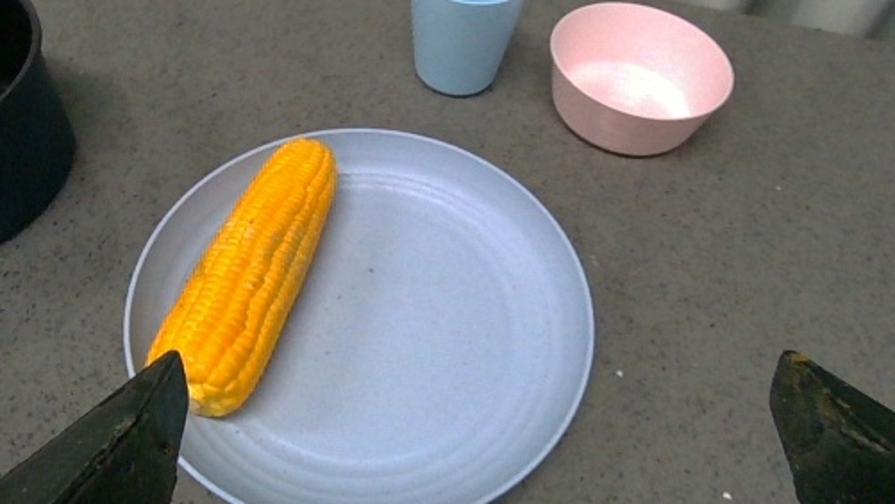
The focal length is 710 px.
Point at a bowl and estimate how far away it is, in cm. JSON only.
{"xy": [640, 77], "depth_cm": 51.1}
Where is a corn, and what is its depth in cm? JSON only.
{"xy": [225, 319], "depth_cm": 30.2}
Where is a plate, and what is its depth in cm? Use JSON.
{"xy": [426, 379], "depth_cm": 34.2}
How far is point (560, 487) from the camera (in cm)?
31.9
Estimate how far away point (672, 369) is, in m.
0.362
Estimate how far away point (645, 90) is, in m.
0.505
